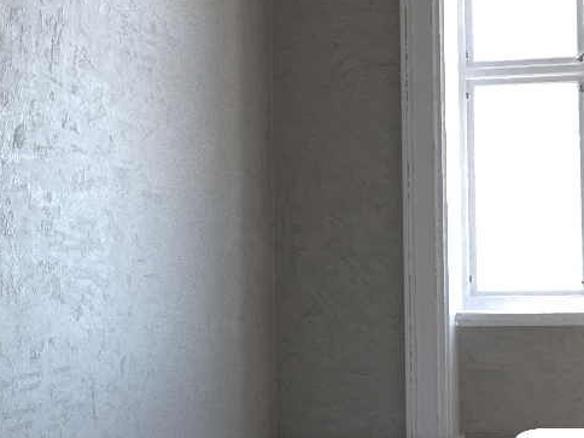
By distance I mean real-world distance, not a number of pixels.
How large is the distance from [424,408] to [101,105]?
7.14ft

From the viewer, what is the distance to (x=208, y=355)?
14.8ft

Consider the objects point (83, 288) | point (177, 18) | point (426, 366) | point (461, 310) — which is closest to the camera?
point (83, 288)

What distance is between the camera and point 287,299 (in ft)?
17.2

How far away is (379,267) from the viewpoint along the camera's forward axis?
511cm

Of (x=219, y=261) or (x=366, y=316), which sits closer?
(x=219, y=261)

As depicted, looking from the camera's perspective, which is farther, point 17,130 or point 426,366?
point 426,366

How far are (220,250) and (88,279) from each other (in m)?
1.10

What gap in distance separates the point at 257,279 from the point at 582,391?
5.36 feet

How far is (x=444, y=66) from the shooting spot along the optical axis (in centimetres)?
505

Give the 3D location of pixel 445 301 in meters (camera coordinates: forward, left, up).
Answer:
(5.00, -0.72, -0.39)

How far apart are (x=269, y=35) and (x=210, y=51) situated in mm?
762

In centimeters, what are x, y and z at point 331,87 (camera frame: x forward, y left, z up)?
(523, -19, 64)

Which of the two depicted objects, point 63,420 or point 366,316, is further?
point 366,316

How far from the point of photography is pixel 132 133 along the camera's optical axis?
393 centimetres

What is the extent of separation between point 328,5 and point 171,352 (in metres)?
1.98

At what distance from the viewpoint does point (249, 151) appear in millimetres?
5014

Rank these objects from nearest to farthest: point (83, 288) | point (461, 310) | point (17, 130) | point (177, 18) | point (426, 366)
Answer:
point (17, 130) → point (83, 288) → point (177, 18) → point (426, 366) → point (461, 310)

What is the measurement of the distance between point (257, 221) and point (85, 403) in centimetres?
170

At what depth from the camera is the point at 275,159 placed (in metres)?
5.30

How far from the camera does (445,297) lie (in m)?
5.00

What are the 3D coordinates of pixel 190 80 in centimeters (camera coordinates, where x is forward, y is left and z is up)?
(441, 40, 56)

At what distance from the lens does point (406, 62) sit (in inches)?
200
